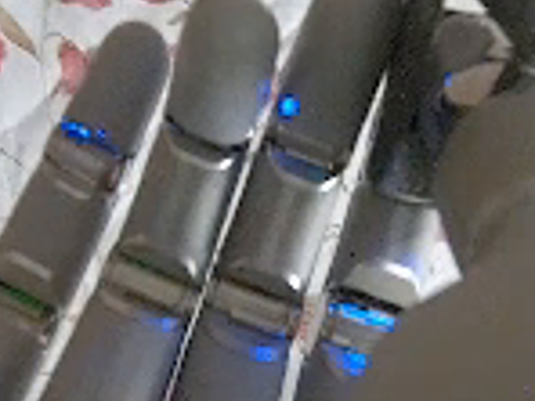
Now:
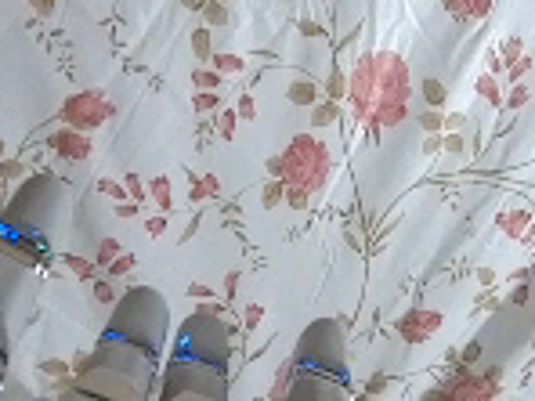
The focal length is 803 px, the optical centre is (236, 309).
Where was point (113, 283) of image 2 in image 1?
out of view
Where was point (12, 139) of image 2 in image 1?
out of view
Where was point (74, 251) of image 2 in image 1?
out of view
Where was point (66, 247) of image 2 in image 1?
out of view
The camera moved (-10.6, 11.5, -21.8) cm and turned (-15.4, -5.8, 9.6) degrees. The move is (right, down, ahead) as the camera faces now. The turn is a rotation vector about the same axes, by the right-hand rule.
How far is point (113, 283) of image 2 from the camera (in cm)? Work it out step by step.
In image 1: out of view, so can't triangulate
Estimated depth ≈ 71.9 cm
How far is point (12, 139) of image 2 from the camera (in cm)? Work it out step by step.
In image 1: out of view, so can't triangulate
Estimated depth ≈ 65.0 cm
